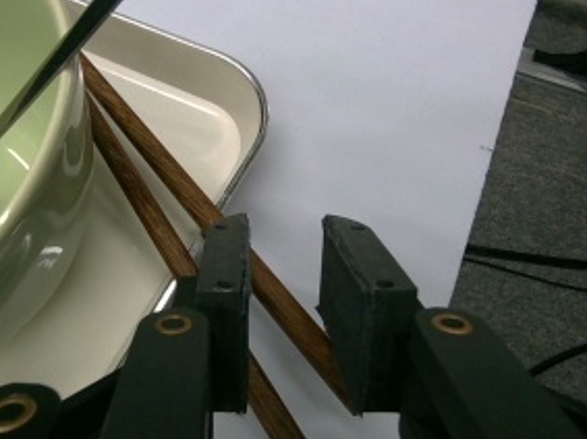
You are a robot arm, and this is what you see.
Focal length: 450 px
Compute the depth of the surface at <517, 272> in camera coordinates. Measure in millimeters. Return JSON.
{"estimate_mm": 845}
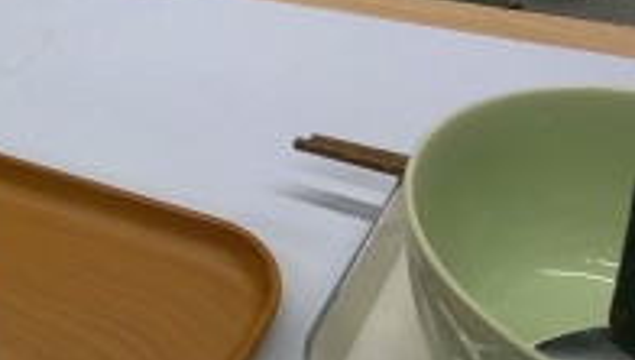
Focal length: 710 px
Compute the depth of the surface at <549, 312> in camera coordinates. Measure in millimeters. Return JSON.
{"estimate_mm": 218}
